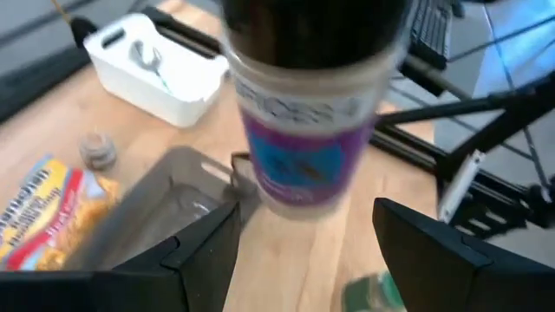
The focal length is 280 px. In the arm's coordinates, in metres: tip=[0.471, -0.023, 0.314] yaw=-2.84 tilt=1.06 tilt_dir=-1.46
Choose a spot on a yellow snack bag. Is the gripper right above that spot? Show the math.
Yellow snack bag: pixel (43, 216)
Where the gripper would land: below the image
Gap right in the image ≈ -0.200 m
Gap up in the image ≈ 0.091 m
Image right, in the arm's axes = (cos(yaw), sin(yaw)) = (cos(-2.84), sin(-2.84)) = (-0.955, -0.297)
Image up, in the arm's axes = (-sin(yaw), cos(yaw)) = (0.297, -0.955)
Move = gap right × image right + gap up × image up = -0.200 × (-0.955, -0.297) + 0.091 × (0.297, -0.955) = (0.218, -0.028) m
Goal = tip + move = (0.471, -0.023) + (0.218, -0.028) = (0.689, -0.051) m
Length of the move = √(0.218² + (-0.028)²) = 0.220 m
Lined up (within 0.02 m)? 0.220 ≥ 0.02, so no
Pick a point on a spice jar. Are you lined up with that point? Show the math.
Spice jar: pixel (309, 148)
Where the gripper would land: below the image
Gap right in the image ≈ -0.011 m
Gap up in the image ≈ 0.004 m
Image right, in the arm's axes = (cos(yaw), sin(yaw)) = (cos(-2.84), sin(-2.84)) = (-0.955, -0.297)
Image up, in the arm's axes = (-sin(yaw), cos(yaw)) = (0.297, -0.955)
Move = gap right × image right + gap up × image up = -0.011 × (-0.955, -0.297) + 0.004 × (0.297, -0.955) = (0.012, -0.001) m
Goal = tip + move = (0.471, -0.023) + (0.012, -0.001) = (0.483, -0.024) m
Length of the move = √(0.012² + (-0.001)²) = 0.012 m
Lined up (within 0.02 m)? 0.012 < 0.02, so yes
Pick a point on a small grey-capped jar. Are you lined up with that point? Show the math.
Small grey-capped jar: pixel (98, 149)
Where the gripper would land: below the image
Gap right in the image ≈ -0.177 m
Gap up in the image ≈ 0.186 m
Image right, in the arm's axes = (cos(yaw), sin(yaw)) = (cos(-2.84), sin(-2.84)) = (-0.955, -0.297)
Image up, in the arm's axes = (-sin(yaw), cos(yaw)) = (0.297, -0.955)
Move = gap right × image right + gap up × image up = -0.177 × (-0.955, -0.297) + 0.186 × (0.297, -0.955) = (0.224, -0.125) m
Goal = tip + move = (0.471, -0.023) + (0.224, -0.125) = (0.695, -0.148) m
Length of the move = √(0.224² + (-0.125)²) = 0.257 m
Lined up (within 0.02 m)? 0.257 ≥ 0.02, so no
